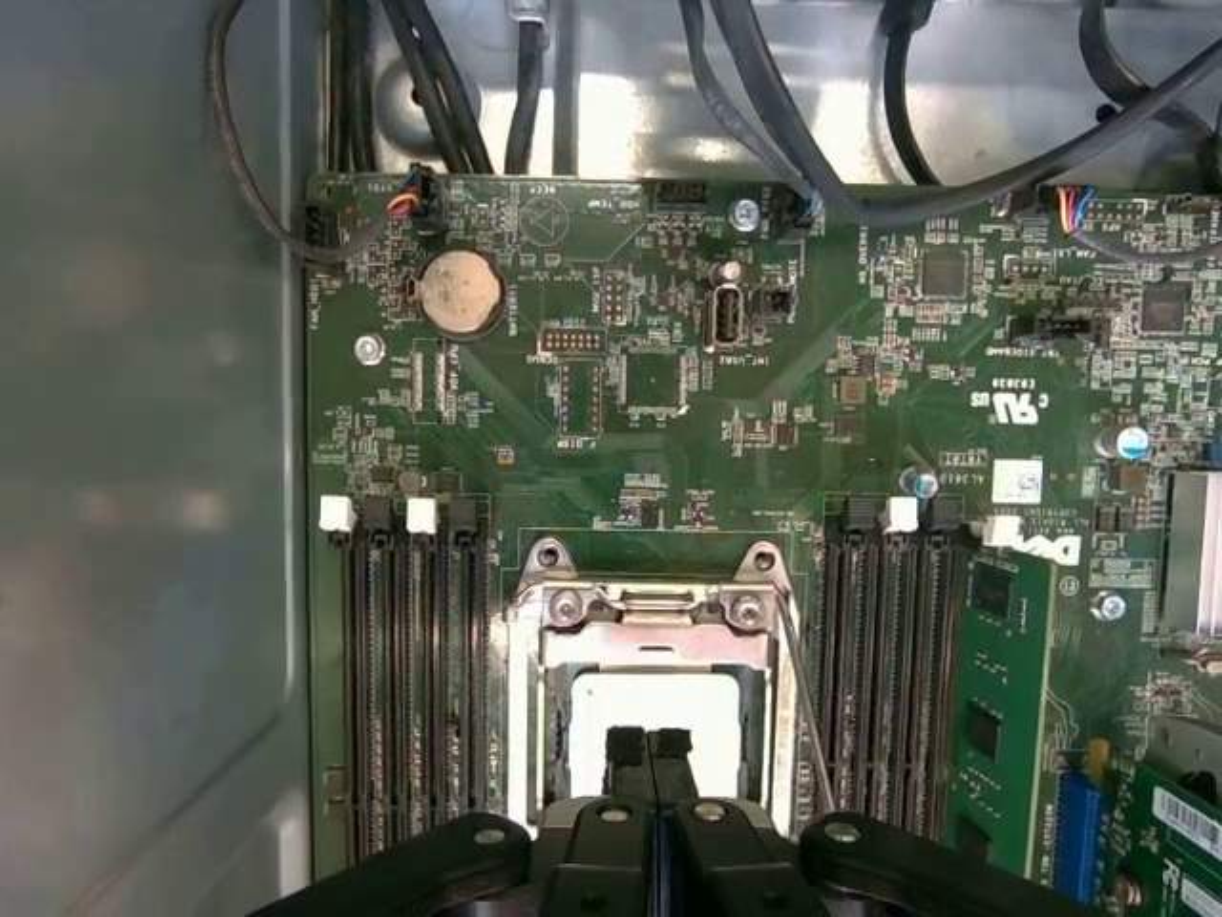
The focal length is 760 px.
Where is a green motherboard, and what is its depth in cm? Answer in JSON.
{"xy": [663, 377], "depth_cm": 19.4}
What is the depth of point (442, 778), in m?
0.199
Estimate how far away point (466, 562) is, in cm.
19.4
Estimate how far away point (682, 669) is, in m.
0.192
